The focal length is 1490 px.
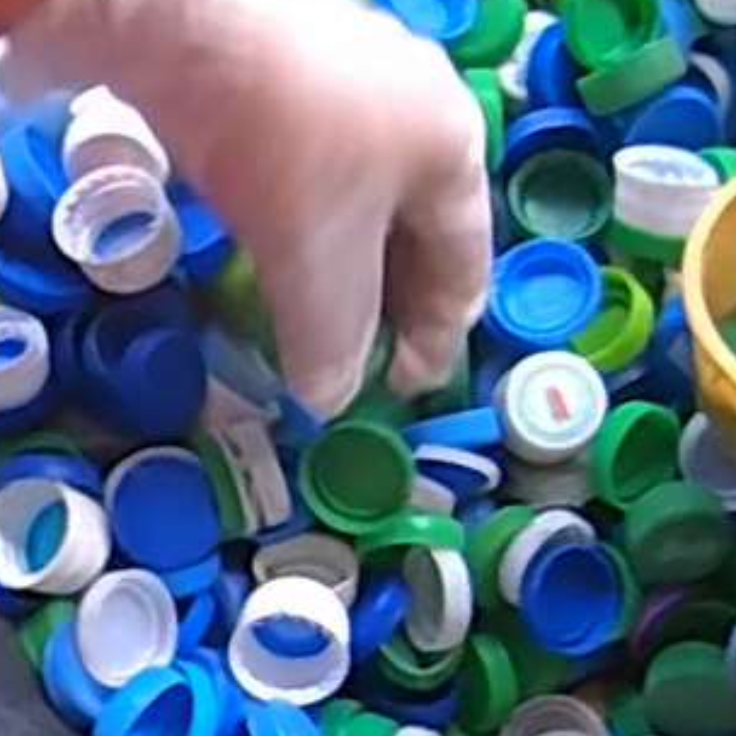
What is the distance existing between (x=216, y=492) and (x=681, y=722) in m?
0.152

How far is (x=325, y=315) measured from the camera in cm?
37.1

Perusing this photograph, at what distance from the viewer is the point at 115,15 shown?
1.055 feet

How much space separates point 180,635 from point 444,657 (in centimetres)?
7.5

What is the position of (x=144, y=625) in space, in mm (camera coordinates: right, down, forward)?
(-62, 72, 407)

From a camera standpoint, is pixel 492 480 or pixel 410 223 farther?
pixel 492 480

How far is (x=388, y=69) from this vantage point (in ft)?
1.155

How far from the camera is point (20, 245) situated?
16.75 inches

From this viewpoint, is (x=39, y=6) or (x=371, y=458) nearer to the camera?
(x=39, y=6)

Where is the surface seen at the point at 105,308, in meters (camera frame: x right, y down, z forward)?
(-0.076, -0.017, 0.429)

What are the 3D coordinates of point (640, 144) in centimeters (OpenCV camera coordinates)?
(8.1, -6.7, 45.4)

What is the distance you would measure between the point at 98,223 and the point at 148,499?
3.21 inches

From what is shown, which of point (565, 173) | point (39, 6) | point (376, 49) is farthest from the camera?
point (565, 173)

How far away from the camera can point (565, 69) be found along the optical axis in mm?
450

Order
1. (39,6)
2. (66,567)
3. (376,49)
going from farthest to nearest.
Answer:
(66,567)
(376,49)
(39,6)

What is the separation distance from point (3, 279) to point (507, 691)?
189mm

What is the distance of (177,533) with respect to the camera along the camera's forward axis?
41.3cm

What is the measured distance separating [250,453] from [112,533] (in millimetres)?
44

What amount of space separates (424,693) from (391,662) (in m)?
0.015

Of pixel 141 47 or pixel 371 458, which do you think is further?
pixel 371 458

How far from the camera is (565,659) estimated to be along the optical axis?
17.09 inches

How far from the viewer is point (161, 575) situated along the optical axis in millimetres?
410

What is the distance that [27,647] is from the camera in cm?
40.2
